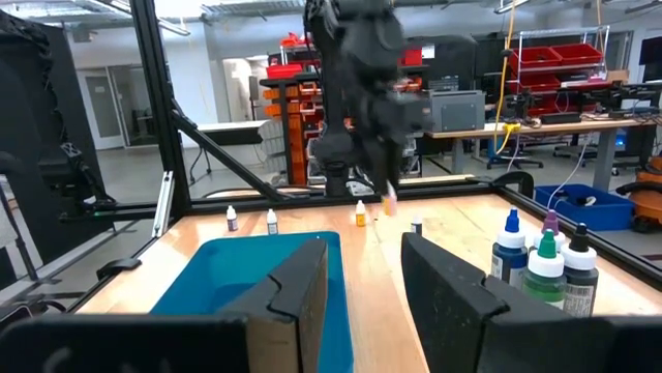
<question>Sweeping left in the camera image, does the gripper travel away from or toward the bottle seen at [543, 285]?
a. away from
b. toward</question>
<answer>a</answer>
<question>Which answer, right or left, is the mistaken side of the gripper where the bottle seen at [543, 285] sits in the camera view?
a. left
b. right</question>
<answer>a</answer>
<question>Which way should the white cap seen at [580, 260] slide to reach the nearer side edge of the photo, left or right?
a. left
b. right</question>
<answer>b</answer>
